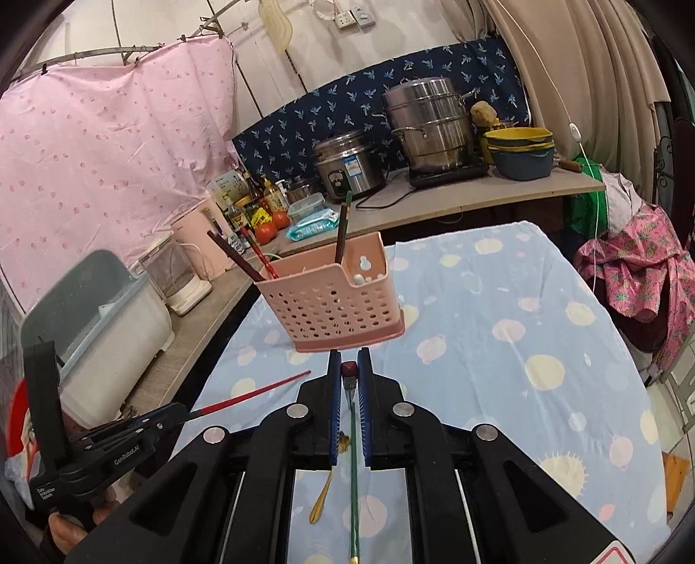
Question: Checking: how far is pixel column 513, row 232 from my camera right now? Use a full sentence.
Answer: Looking through the camera, pixel column 513, row 232 is about 502 mm away.

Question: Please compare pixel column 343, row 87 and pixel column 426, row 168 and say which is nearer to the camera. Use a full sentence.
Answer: Of pixel column 343, row 87 and pixel column 426, row 168, the lower depth value goes to pixel column 426, row 168.

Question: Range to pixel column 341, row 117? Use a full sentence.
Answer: Measured from the camera, pixel column 341, row 117 is 1038 mm away.

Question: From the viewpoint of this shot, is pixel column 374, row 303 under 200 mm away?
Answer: No

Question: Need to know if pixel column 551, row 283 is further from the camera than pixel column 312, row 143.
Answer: No

